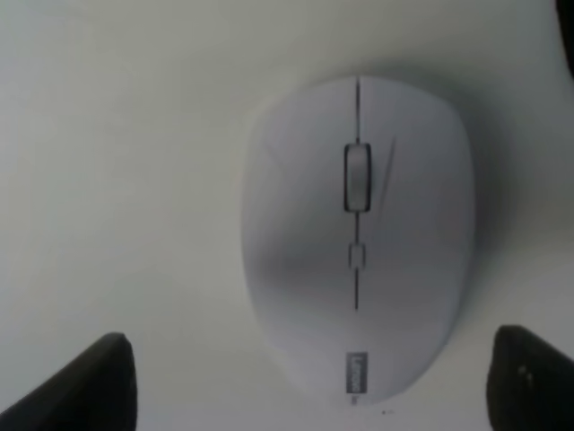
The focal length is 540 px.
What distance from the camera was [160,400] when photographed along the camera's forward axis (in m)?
0.200

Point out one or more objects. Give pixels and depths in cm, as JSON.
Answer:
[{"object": "mouse", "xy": [358, 233], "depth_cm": 13.6}]

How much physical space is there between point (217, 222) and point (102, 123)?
0.142 feet

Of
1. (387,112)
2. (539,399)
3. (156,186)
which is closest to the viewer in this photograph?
(539,399)

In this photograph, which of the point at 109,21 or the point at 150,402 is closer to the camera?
the point at 109,21

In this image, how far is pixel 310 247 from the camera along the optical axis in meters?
0.138

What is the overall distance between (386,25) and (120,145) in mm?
80

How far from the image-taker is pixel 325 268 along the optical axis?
0.456ft

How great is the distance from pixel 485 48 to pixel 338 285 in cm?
7.1

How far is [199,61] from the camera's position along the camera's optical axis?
0.477 feet

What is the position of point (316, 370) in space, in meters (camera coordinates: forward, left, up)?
(0.152, -0.008, -0.044)

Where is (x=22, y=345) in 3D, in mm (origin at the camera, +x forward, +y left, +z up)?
(191, 91, -46)

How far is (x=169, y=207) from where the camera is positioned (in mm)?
165

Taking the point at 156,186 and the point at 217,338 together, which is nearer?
the point at 156,186

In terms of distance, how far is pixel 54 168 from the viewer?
161mm

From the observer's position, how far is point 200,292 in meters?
0.178

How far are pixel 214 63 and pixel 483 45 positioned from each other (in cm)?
7.0

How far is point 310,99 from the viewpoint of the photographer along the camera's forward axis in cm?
13.6
